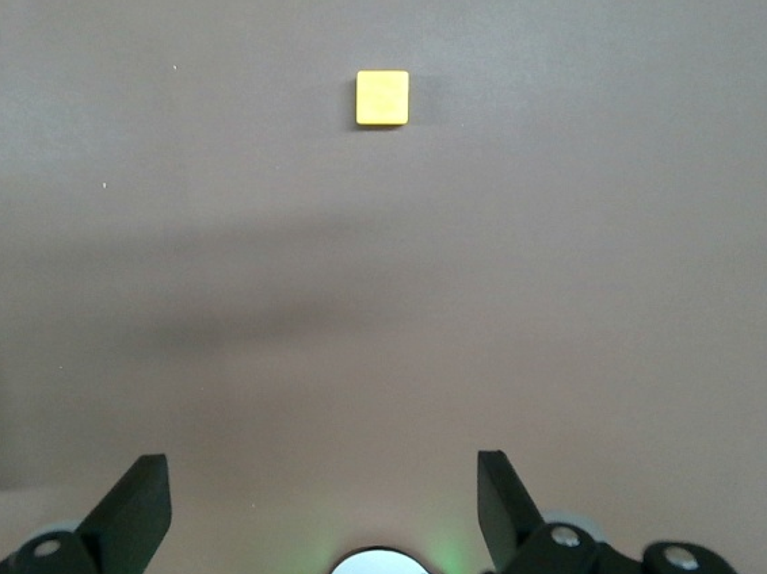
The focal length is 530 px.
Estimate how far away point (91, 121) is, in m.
0.572
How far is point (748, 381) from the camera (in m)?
0.618
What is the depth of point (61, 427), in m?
0.671
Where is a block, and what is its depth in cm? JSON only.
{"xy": [384, 98], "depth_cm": 51.1}
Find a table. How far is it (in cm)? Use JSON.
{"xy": [600, 282], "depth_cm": 59.5}
